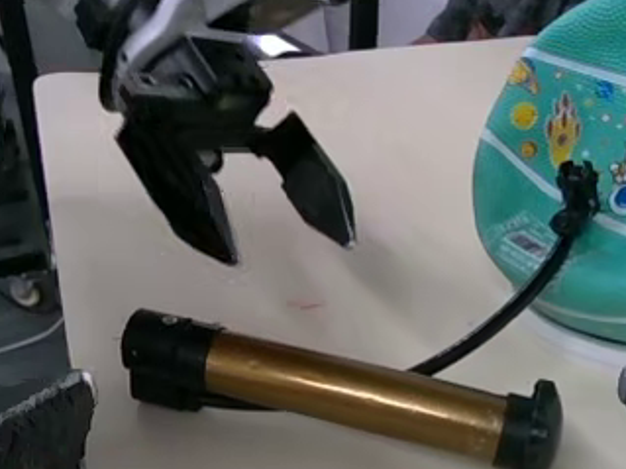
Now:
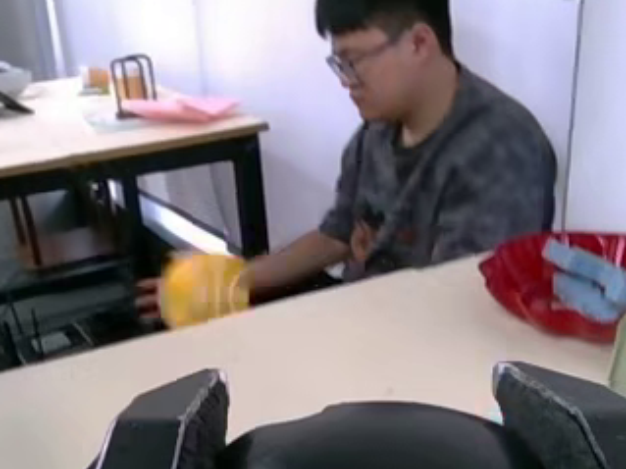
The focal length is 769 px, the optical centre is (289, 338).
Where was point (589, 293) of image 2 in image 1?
out of view
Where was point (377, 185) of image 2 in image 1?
out of view
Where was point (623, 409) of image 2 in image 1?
on the gripper
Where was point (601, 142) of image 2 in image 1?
out of view
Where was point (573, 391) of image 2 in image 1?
on the gripper
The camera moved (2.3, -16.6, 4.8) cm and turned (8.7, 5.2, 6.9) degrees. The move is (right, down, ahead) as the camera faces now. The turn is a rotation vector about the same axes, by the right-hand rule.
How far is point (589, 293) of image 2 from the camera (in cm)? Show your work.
In image 1: out of view, so can't triangulate
Depth ~ 75.2 cm
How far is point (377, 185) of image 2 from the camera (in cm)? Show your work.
In image 1: out of view, so can't triangulate
Depth ~ 139.3 cm
